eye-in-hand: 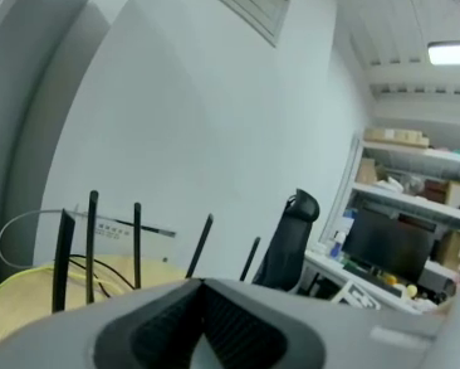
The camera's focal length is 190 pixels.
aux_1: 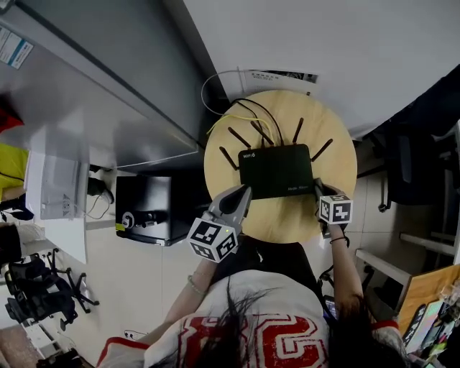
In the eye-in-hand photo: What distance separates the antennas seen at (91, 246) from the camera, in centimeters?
17.0 centimetres

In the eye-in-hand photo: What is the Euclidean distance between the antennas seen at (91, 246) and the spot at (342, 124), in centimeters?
162.3 centimetres

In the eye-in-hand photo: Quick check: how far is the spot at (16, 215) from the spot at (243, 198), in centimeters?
79.0 centimetres

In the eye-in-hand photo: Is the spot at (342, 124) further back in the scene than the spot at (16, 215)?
yes

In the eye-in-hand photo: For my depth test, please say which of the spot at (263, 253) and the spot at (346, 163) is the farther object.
the spot at (346, 163)

